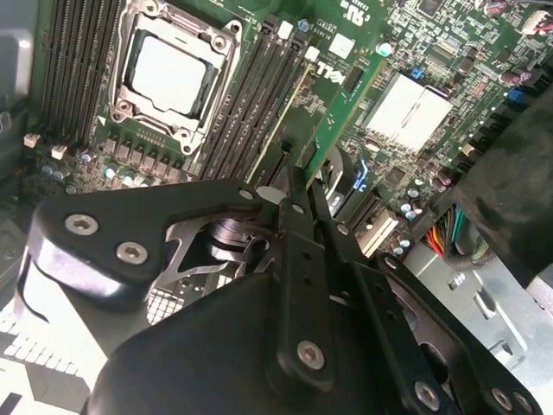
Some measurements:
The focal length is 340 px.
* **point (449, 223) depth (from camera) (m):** 0.252
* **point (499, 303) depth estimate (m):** 0.205
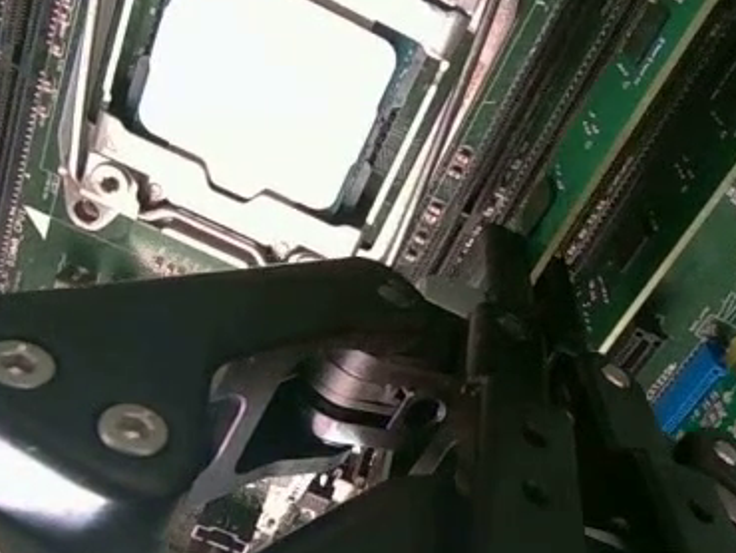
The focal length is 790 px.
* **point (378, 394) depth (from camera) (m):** 0.115
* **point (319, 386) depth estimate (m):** 0.114
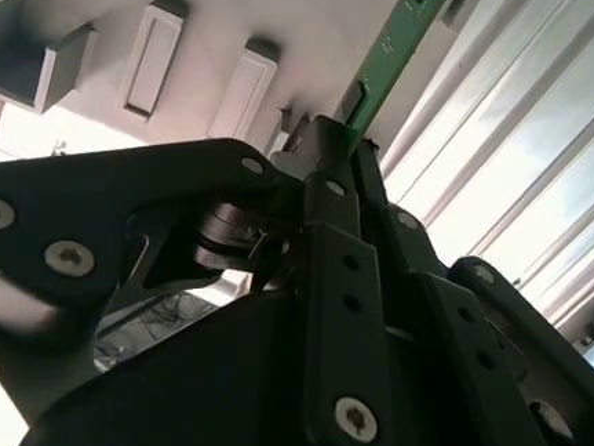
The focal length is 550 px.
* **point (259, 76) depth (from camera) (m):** 0.257
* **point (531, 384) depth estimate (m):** 0.107
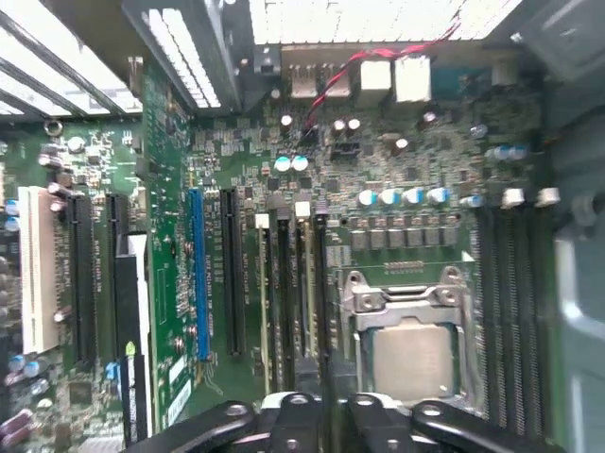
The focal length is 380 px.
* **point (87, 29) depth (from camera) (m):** 0.120
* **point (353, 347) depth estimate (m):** 0.209
